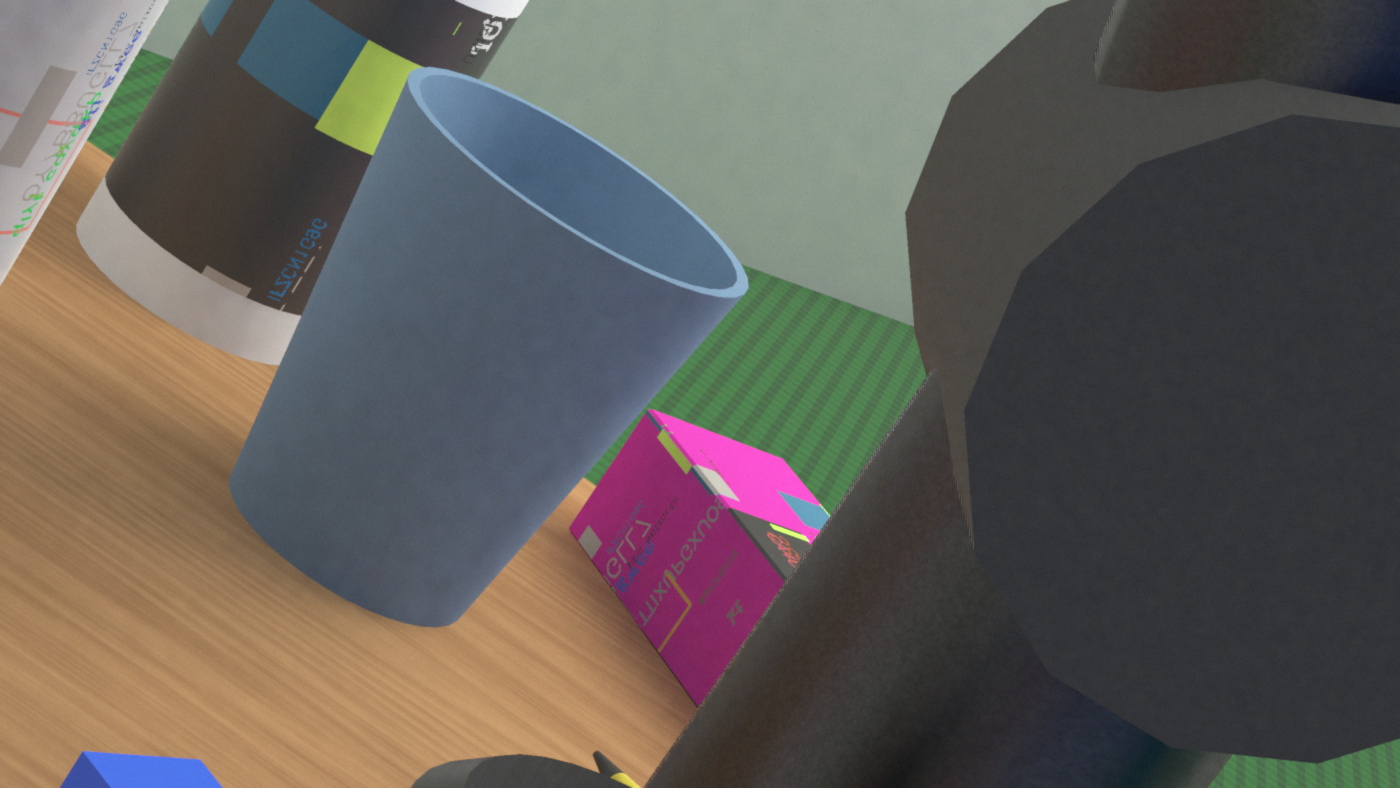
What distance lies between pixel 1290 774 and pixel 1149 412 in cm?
337.2

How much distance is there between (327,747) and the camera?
24.83 inches

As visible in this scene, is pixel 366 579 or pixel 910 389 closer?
pixel 366 579

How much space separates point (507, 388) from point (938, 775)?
30.5 cm

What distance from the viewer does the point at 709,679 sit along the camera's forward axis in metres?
0.763

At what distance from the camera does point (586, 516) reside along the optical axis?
32.10 inches

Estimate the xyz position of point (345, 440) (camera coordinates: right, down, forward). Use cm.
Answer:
(-7.6, 1.0, 68.7)

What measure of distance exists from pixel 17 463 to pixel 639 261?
15.4cm

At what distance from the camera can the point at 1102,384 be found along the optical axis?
0.354 metres

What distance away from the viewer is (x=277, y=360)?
0.800 meters

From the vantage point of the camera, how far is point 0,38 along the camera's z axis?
0.550 meters

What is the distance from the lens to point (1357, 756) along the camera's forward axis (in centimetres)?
388.0

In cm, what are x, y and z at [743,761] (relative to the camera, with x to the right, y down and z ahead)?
(0.5, 4.5, 39.7)

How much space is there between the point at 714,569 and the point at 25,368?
172 millimetres

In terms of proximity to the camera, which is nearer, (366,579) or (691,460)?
(366,579)

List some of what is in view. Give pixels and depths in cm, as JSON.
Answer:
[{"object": "cup", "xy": [471, 348], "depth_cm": 67.2}]

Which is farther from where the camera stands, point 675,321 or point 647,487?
point 647,487

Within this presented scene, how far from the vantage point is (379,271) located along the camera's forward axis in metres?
0.679
